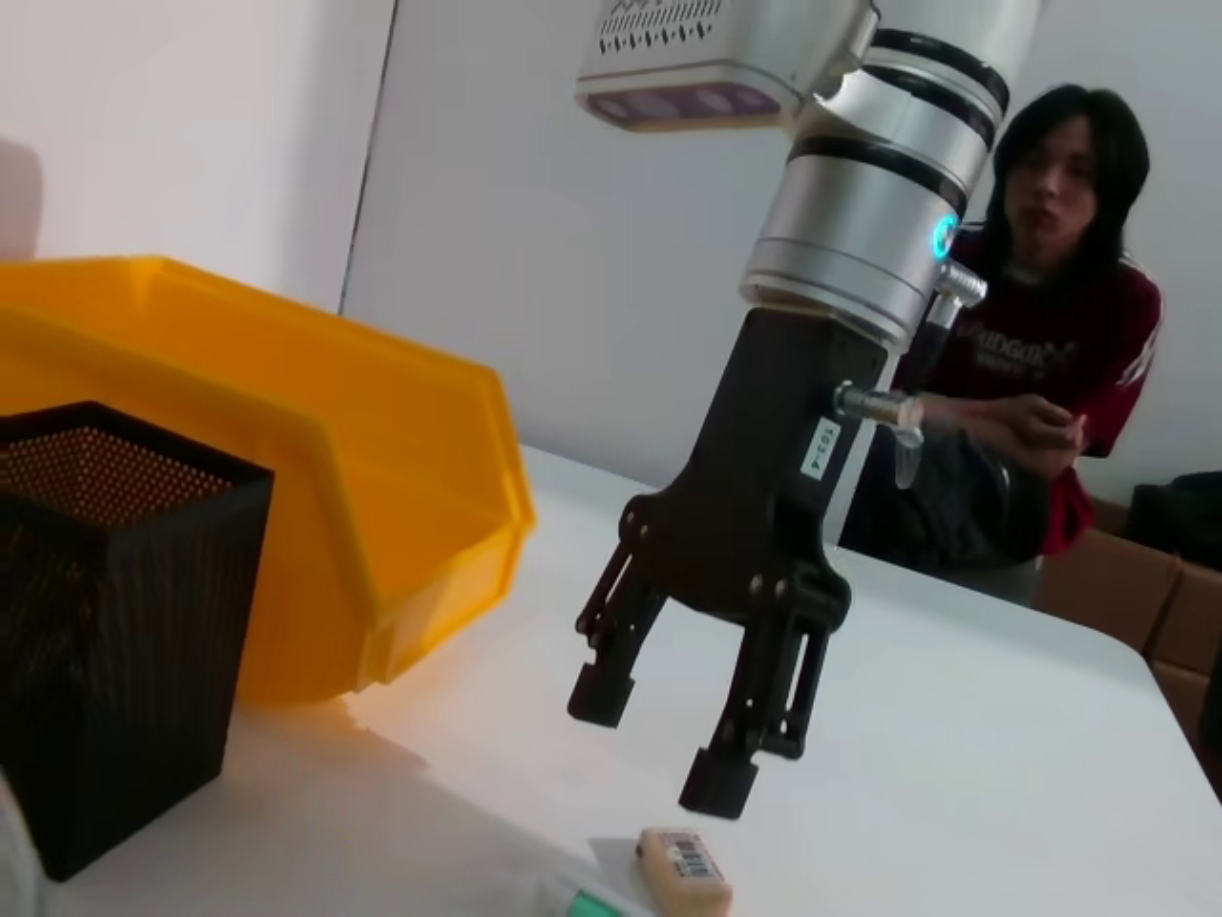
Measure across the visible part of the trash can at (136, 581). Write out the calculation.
Physical span ≈ 12.6 cm
Endpoints: (136, 419), (136, 830)
Apparent span = 830 − 419 = 411 px
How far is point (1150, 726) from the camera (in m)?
0.637
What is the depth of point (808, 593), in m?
0.345
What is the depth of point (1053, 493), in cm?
199.0
